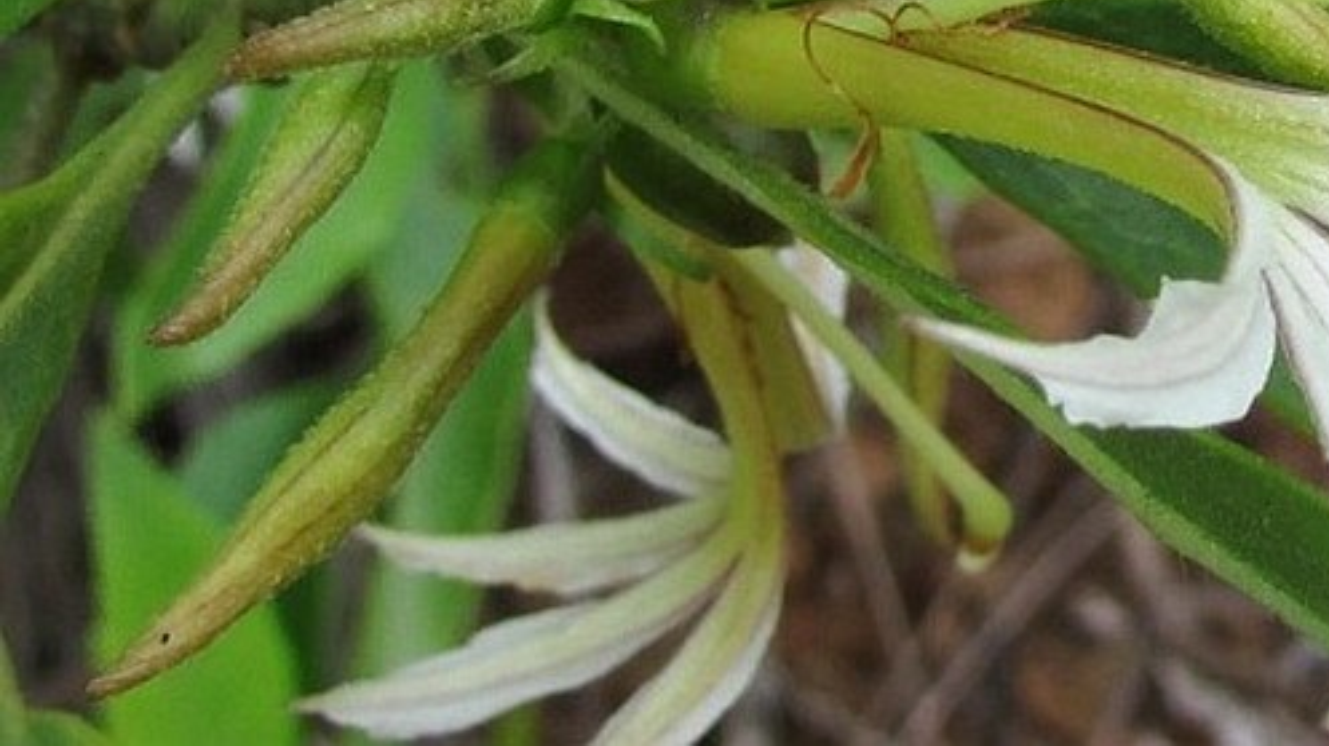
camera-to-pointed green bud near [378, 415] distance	10.5 centimetres
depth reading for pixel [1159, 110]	9.7 centimetres
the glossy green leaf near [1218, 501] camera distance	10.7 centimetres
